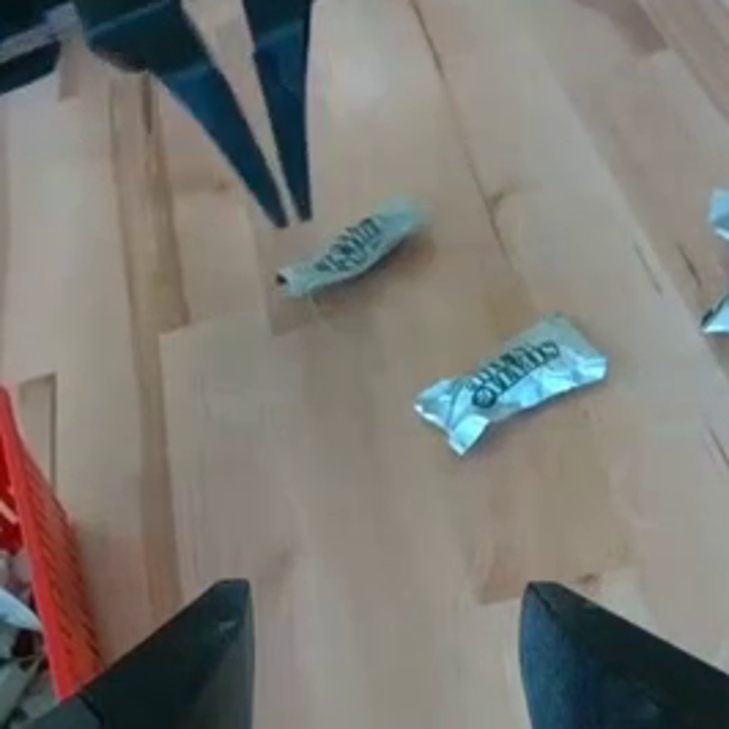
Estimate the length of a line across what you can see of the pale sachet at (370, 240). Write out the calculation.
Real size ≈ 5.8 cm
Edge pixels: (289, 293), (420, 208)
Size in pixels = √((420 - 289)² + (293 - 208)²) = 156 px
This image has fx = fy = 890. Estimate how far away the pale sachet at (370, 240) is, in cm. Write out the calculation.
Depth = focal length · real size / size in pixels = 890 · 5.8 / 156 = 33.1 cm
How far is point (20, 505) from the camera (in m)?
0.24
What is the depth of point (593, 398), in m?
0.27
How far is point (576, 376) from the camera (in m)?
0.27
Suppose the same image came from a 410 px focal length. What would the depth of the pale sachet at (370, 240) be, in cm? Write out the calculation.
Depth = focal length · real size / size in pixels = 410 · 5.8 / 156 = 15.2 cm
